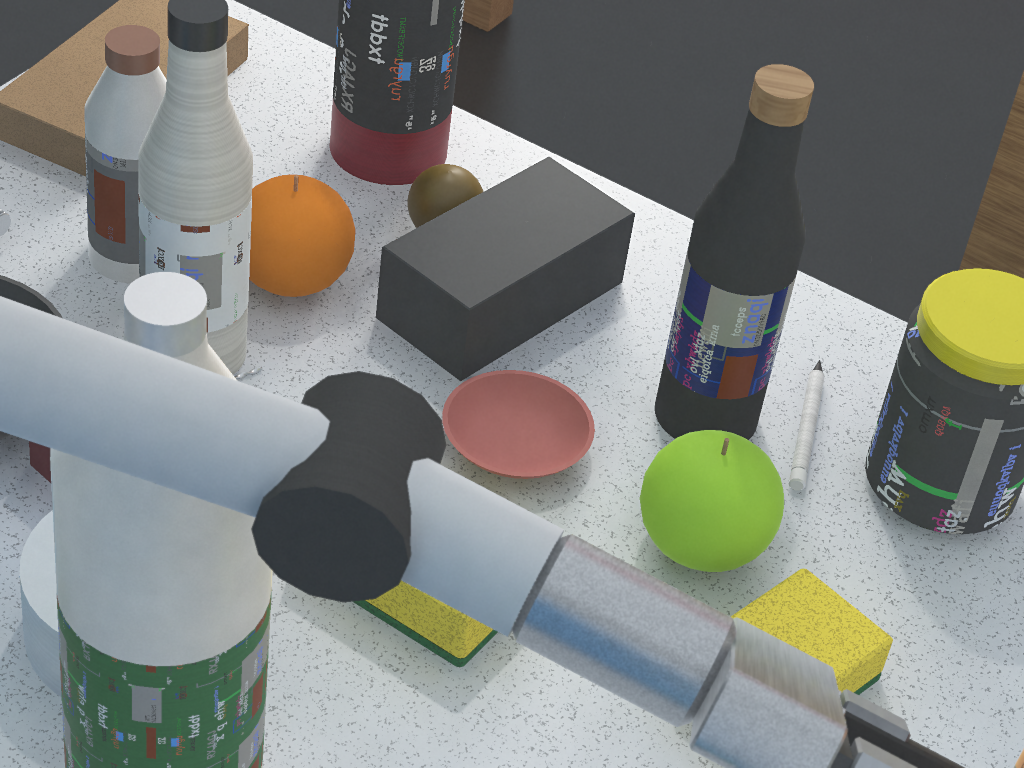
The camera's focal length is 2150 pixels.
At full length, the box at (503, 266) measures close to 15 cm.
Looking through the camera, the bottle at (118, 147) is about 120 cm away.
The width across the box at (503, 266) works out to 9 cm.
